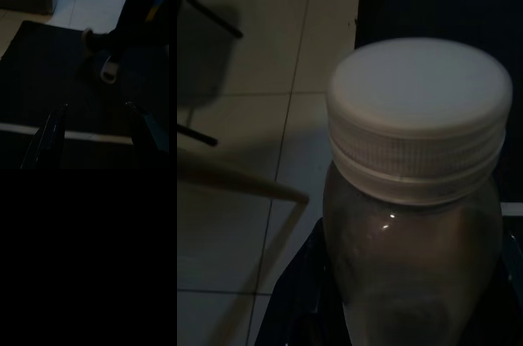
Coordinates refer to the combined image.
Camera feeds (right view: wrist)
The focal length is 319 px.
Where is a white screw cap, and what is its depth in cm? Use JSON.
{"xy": [420, 102], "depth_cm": 5.5}
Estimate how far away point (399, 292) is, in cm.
6.9
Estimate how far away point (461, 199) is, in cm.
6.1
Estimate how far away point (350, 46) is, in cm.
100.6
